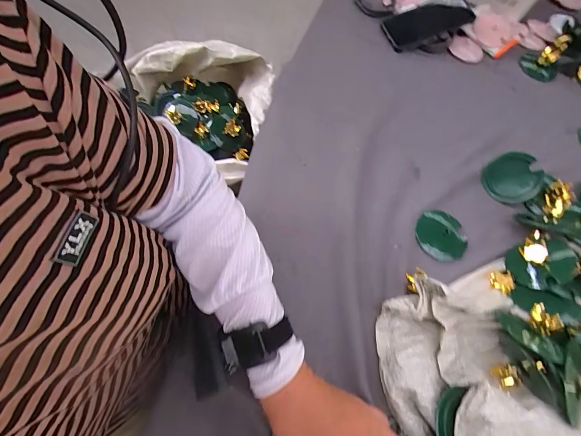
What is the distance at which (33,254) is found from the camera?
0.179 metres

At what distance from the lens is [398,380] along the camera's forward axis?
0.332 meters

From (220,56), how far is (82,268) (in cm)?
63.8

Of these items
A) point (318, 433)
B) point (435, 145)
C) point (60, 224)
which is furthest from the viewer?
point (435, 145)

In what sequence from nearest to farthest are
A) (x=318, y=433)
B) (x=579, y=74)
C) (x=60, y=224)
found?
(x=60, y=224) < (x=318, y=433) < (x=579, y=74)

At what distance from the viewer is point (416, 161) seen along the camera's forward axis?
47.8cm

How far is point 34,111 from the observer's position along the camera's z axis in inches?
6.60

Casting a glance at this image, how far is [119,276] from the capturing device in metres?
0.230

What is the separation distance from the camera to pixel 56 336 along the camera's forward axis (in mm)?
200

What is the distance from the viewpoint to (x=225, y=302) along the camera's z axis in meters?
0.278

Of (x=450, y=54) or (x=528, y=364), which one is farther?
(x=450, y=54)

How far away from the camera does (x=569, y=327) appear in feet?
1.231

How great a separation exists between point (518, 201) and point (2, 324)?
0.596 meters

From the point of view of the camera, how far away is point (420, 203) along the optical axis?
1.498 feet

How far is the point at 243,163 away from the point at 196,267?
38.6 cm

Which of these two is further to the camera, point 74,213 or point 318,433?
point 318,433

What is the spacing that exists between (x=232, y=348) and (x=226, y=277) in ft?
0.238

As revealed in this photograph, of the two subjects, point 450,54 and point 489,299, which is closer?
point 489,299

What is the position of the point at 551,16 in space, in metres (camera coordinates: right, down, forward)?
(0.606, -0.467, 0.690)

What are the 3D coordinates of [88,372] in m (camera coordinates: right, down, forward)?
(-0.152, 0.116, 0.235)

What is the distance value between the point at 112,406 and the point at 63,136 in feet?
0.829

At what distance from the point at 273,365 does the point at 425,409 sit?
18.2 centimetres

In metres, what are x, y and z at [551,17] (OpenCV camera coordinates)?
(0.606, -0.467, 0.690)
